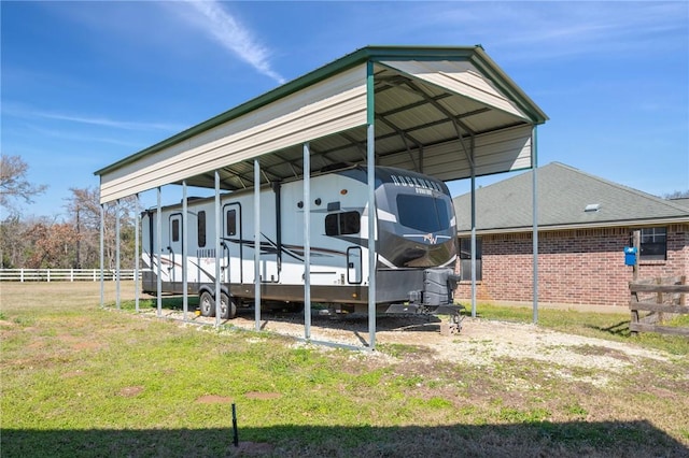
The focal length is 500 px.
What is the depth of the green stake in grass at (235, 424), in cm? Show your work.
Endpoints: (234, 403), (235, 447)
Physical span ≈ 38.3 cm
Apparent span = √((235 - 234)² + (447 - 403)²) = 44 px
Distance from the camera = focal length × physical span / apparent span = 500 × 38.3 / 44 = 435.2 cm
